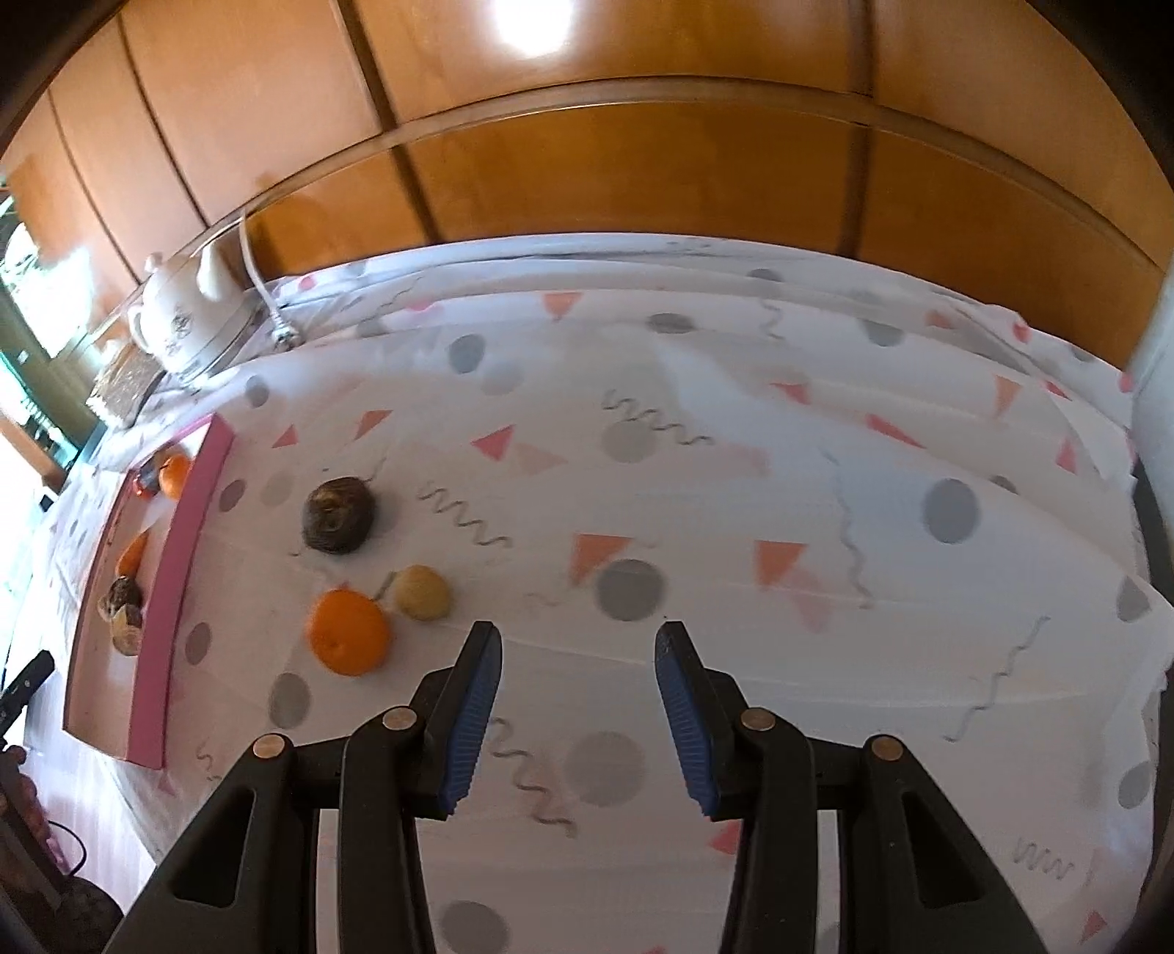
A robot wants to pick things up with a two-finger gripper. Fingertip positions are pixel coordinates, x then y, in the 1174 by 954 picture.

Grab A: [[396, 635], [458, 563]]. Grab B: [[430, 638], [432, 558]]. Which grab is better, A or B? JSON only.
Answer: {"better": "B", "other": "blocked"}

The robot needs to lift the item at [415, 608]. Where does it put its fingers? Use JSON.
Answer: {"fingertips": [[418, 655], [437, 545]]}

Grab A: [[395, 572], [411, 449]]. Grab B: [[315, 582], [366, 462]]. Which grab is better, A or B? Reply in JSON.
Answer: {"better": "B", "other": "misses"}

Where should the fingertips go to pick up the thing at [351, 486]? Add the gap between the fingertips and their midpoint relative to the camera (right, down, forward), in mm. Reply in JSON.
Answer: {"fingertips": [[303, 564], [382, 476]], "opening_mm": 72, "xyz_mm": [-139, 5, 242]}

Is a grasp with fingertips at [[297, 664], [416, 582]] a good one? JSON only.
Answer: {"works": true}

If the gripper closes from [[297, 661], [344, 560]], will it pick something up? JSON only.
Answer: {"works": false, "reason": "misses"}

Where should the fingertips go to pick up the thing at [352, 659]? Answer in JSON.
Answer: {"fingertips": [[332, 695], [387, 586]]}

